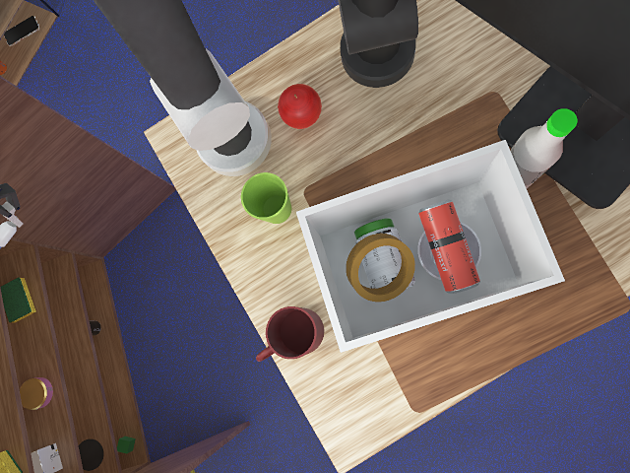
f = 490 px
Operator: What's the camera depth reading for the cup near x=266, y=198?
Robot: I'd estimate 34.1 inches.
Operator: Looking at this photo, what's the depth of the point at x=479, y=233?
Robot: Its depth is about 32.0 inches.
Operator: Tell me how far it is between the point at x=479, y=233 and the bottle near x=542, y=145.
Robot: That's roughly 8.0 inches.
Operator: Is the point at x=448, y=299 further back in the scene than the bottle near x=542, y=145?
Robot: yes
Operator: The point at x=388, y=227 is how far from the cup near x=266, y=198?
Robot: I'd say 8.9 inches.
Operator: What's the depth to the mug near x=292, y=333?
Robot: Roughly 32.6 inches.
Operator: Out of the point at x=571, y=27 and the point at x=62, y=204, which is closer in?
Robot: The point at x=571, y=27.
